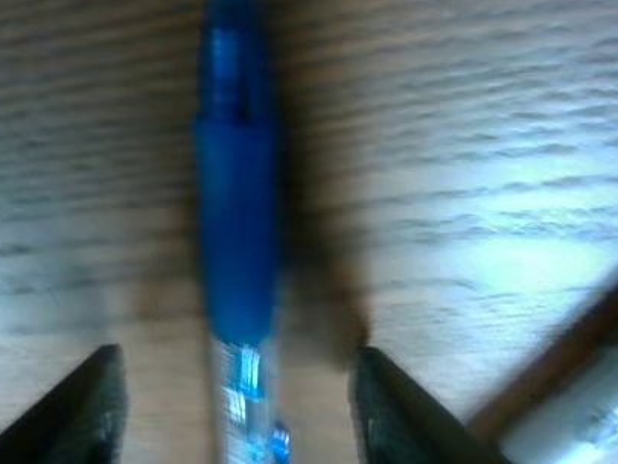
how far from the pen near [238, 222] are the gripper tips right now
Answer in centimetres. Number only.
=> 3.7
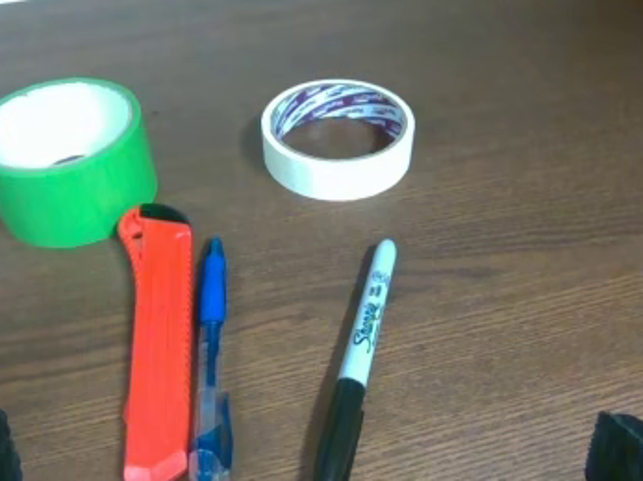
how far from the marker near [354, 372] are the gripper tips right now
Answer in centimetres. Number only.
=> 15.8
